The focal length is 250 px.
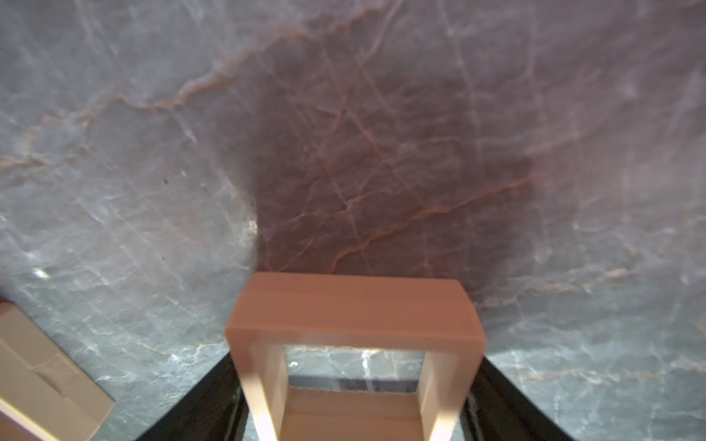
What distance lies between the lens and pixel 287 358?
10.3 cm

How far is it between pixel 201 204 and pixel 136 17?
1.62 inches

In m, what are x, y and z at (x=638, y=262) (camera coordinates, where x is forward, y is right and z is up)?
(0.074, 0.087, -0.013)

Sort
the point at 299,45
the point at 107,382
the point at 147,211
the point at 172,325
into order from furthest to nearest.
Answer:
the point at 107,382 > the point at 172,325 > the point at 147,211 > the point at 299,45

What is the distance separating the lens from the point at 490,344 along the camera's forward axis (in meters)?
0.093

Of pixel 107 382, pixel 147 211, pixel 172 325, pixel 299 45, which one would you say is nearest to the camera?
pixel 299 45

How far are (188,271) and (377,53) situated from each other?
0.084m

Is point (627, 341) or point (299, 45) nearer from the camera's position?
point (299, 45)

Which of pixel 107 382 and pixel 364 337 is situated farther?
pixel 107 382

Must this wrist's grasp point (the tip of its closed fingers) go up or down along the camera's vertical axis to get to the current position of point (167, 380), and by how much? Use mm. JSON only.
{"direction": "down", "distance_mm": 21}

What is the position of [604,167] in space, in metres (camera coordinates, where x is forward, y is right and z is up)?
(0.062, 0.064, 0.011)

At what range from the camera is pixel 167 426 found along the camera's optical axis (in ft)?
0.192

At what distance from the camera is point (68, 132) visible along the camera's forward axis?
0.210 feet

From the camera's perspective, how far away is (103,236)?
79 mm

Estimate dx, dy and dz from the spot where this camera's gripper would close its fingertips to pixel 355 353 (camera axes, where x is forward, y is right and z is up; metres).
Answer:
(0.005, 0.002, -0.001)

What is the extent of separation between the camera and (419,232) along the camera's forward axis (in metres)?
0.073

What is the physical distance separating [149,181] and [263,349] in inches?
2.25

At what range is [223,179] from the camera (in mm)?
68

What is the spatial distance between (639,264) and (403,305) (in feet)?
0.239

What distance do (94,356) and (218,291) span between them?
7.8 cm

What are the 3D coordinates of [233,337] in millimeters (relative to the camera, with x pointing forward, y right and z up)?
(66, -31, -30)

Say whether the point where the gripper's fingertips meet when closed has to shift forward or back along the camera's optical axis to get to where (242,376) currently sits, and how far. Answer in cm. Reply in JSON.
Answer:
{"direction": "back", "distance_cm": 2.1}

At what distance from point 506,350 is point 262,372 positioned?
8.9cm

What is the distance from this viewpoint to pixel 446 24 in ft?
0.165

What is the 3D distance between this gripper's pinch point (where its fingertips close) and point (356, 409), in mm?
28

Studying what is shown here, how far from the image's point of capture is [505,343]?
0.305ft
